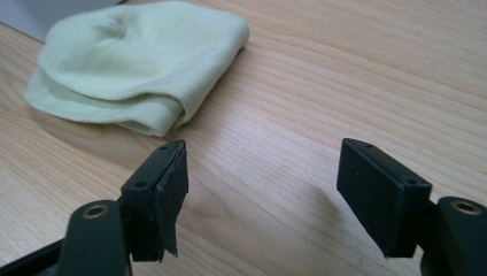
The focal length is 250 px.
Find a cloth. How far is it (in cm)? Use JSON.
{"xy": [132, 63], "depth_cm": 13.2}
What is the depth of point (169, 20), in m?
0.144
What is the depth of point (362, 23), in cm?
18.2
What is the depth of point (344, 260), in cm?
10.0
